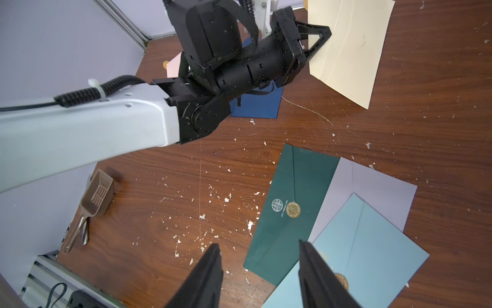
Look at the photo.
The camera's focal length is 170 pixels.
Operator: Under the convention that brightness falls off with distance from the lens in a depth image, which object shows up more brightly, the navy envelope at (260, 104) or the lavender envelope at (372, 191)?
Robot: the lavender envelope
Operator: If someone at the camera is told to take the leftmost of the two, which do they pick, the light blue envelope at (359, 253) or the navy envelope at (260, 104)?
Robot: the navy envelope
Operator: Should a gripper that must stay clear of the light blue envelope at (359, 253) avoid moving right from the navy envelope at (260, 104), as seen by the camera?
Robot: yes
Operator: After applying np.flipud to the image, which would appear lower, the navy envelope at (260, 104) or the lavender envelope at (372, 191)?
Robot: the navy envelope
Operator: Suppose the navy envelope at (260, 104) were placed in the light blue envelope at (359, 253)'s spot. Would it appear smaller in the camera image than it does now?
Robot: no
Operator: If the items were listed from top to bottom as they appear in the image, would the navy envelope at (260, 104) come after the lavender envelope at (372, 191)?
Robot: no
